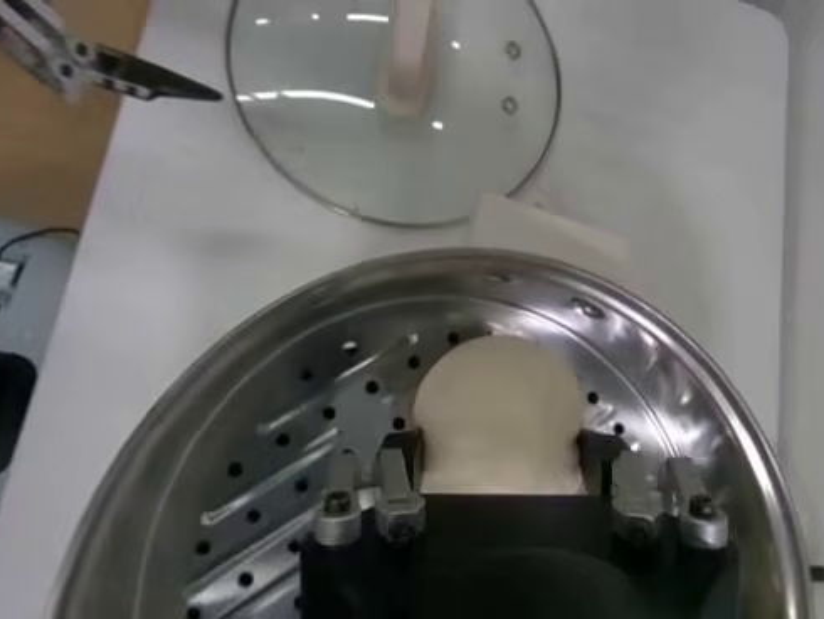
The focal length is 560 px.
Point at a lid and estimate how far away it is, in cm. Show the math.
Position in the image: (404, 169)
Edge pixels: (241, 112), (557, 112)
Apparent span = 557 − 241 = 316 px
Physical span ≈ 26.8 cm
Depth = focal length × physical span / apparent span = 560 × 26.8 / 316 = 47.5 cm
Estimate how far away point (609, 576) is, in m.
0.133
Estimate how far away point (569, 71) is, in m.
0.521
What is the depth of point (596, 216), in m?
0.501
